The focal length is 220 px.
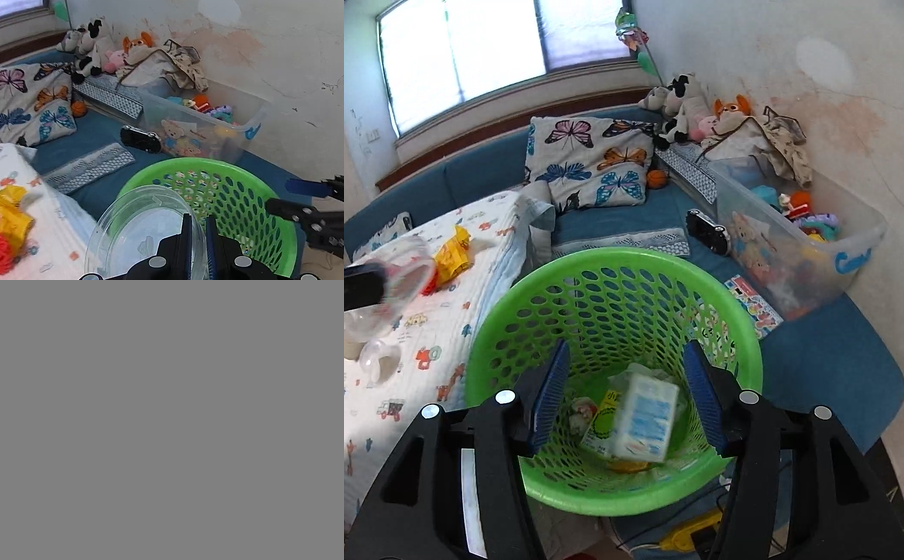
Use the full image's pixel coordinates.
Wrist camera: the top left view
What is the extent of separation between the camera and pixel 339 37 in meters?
0.52

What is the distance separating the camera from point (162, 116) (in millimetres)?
784

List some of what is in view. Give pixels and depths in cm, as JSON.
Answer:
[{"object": "printed sheet", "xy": [57, 265], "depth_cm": 20.6}]

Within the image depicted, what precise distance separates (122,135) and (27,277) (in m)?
0.72

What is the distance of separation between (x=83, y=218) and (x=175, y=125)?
1.750ft

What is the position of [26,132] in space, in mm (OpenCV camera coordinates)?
(-680, -60, 845)

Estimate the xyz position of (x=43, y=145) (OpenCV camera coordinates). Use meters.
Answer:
(-0.603, 0.006, 0.883)

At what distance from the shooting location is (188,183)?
0.39 metres

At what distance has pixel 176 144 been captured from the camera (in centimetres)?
80.7

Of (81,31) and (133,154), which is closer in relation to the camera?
(133,154)

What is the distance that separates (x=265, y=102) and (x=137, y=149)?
0.56 m

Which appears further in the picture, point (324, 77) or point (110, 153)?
point (110, 153)

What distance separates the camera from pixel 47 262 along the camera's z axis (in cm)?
20.6

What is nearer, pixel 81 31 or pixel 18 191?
pixel 18 191

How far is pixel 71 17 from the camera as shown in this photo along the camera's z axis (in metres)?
1.27

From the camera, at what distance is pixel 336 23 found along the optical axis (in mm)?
506

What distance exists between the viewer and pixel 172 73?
0.92 m

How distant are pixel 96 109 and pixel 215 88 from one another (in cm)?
65.3
